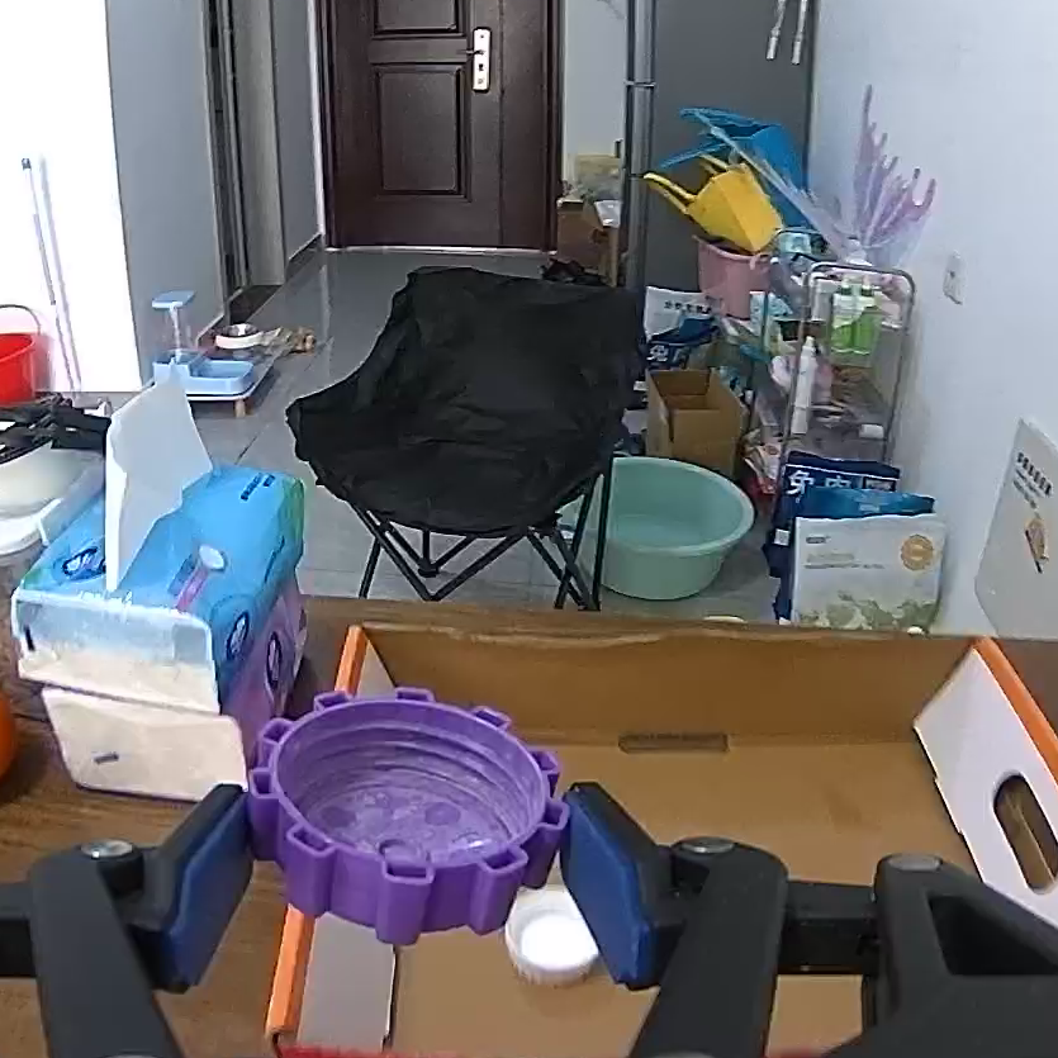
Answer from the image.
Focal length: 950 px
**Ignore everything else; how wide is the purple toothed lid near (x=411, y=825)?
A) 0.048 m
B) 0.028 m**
A

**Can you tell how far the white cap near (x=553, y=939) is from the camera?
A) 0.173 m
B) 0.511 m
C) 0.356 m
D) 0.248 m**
C

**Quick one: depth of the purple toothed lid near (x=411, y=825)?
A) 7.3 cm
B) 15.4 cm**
B

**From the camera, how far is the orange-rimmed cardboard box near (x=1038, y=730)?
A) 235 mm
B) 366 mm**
B

